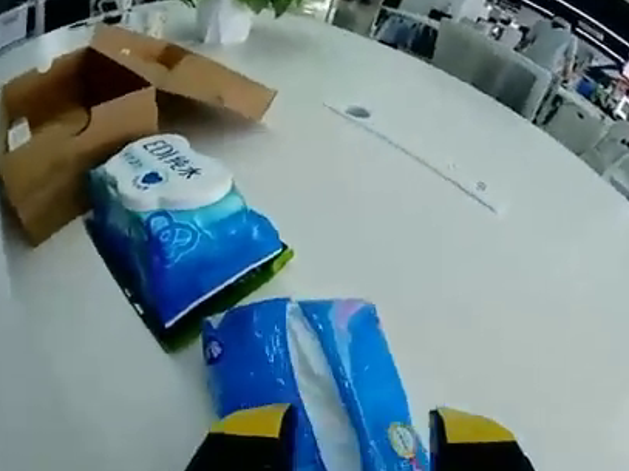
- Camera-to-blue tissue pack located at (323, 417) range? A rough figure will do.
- Depth: 0.12 meters.
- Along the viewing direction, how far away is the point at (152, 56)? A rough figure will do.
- Close to 0.46 meters.
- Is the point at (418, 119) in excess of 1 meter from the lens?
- No
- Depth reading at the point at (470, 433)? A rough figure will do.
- Approximately 0.08 meters.
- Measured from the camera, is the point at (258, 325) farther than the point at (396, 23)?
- No
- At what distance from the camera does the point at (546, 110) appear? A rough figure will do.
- 2.18 meters.
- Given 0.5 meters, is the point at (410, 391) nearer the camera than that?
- Yes
